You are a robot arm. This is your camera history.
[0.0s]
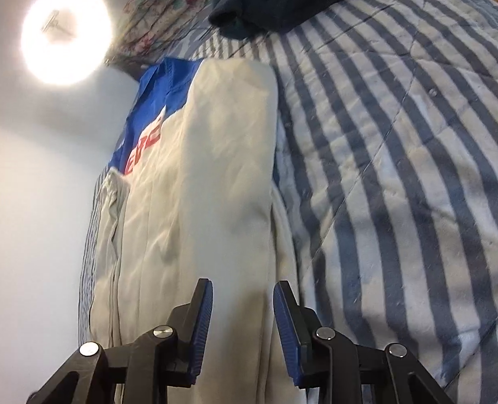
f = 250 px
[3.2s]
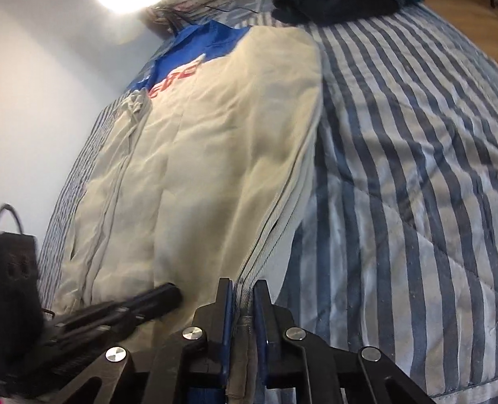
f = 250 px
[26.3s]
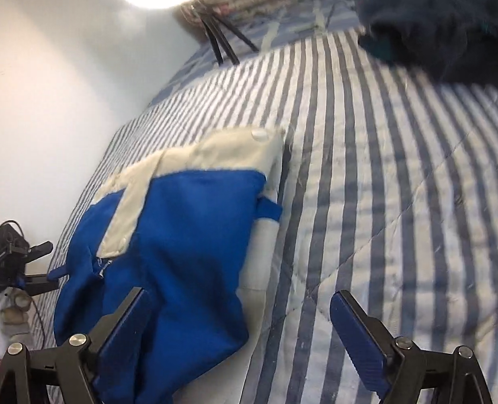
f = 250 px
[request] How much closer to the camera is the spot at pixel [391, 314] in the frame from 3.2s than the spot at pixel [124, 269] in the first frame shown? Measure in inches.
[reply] 6.7 in.
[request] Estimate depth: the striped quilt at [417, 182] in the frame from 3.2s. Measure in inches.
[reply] 7.7 in.
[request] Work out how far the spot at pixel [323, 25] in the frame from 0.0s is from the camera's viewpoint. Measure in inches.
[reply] 7.3 in.
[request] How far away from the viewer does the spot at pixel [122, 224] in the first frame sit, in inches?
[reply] 15.1 in.
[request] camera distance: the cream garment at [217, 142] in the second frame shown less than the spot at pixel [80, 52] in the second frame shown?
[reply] Yes.
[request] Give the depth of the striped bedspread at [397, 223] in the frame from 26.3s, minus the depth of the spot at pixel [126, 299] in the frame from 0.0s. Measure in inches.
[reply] -5.5 in.
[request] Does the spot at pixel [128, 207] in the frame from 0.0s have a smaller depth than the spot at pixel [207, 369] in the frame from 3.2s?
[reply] No.
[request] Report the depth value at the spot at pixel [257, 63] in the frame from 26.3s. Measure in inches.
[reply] 17.2 in.
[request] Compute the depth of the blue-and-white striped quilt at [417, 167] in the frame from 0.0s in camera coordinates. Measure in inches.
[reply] 4.2 in.
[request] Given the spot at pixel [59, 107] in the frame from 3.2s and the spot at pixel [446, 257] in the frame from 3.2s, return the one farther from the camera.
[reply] The spot at pixel [59, 107] in the frame from 3.2s.
